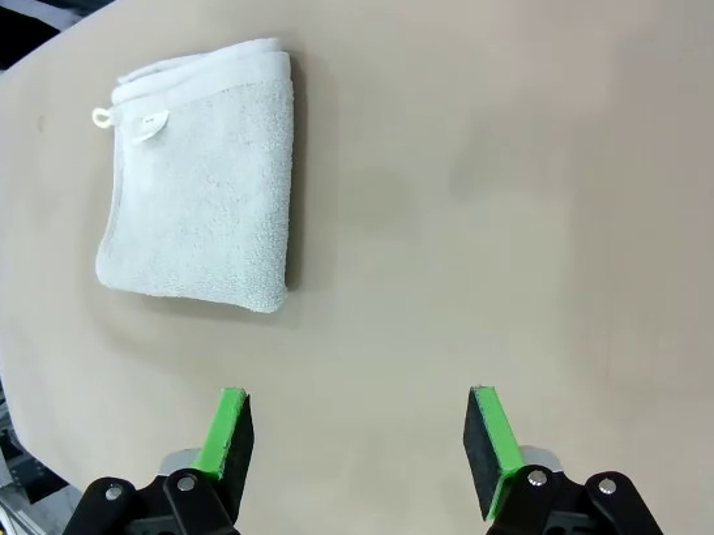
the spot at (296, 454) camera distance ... 34.3 centimeters
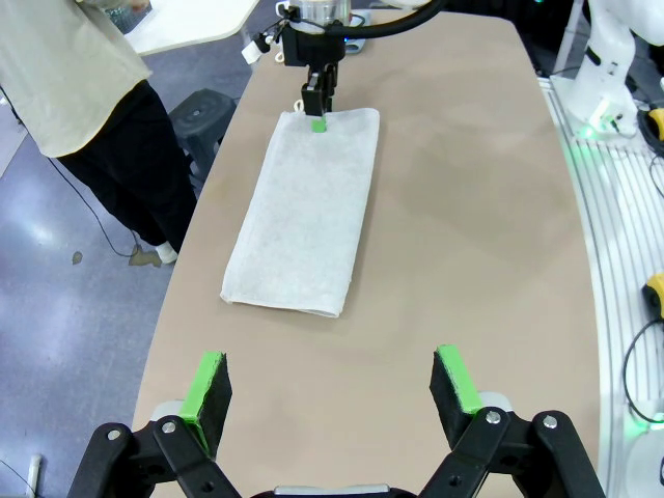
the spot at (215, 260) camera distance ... 52.3 centimeters
